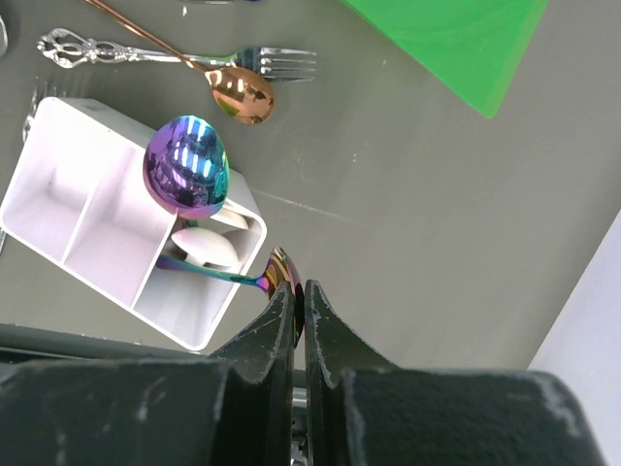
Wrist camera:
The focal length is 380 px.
more remote of the point at x=86, y=256 and the point at x=506, y=328 ... The point at x=506, y=328
more remote of the point at x=332, y=123 and the point at x=86, y=260 ... The point at x=332, y=123
distance camera to the point at x=281, y=225 ... 0.366 m
est. distance the point at x=86, y=256 to the point at x=281, y=225 ... 0.167 m
